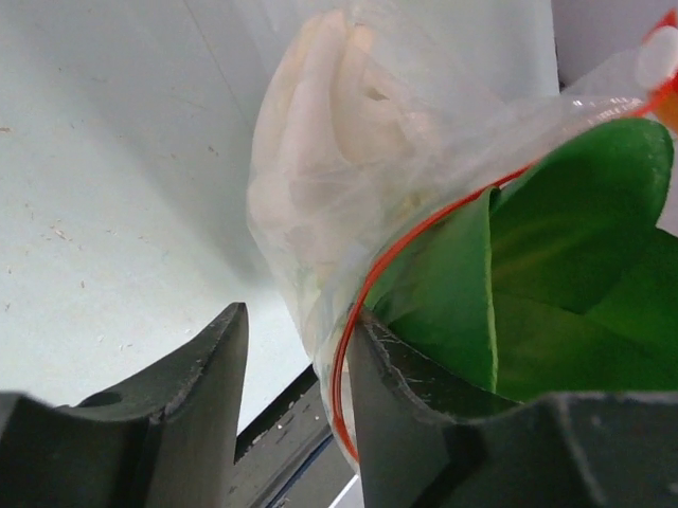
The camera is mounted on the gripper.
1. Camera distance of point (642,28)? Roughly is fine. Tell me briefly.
Point (642,28) lies at roughly 56 centimetres from the camera.
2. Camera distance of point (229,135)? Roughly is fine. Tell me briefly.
Point (229,135) lies at roughly 28 centimetres from the camera.
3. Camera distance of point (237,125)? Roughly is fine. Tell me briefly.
Point (237,125) lies at roughly 28 centimetres from the camera.
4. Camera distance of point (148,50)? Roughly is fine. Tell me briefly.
Point (148,50) lies at roughly 23 centimetres from the camera.
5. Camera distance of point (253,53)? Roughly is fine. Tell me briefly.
Point (253,53) lies at roughly 28 centimetres from the camera.
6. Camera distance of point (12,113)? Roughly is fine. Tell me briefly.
Point (12,113) lies at roughly 20 centimetres from the camera.
